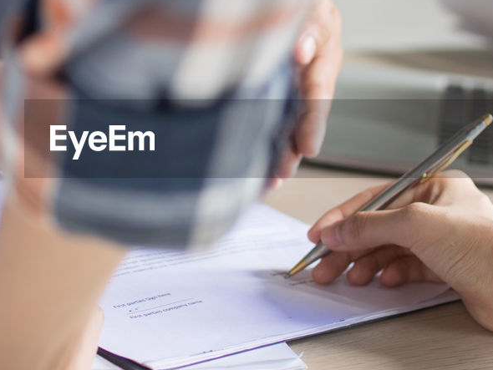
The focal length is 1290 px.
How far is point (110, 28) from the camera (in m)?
0.434
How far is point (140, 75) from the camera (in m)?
0.436
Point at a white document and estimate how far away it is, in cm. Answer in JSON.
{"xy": [202, 286], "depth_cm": 64.2}
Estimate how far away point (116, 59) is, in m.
0.435
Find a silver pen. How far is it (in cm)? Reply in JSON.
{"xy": [409, 180], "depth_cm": 66.8}
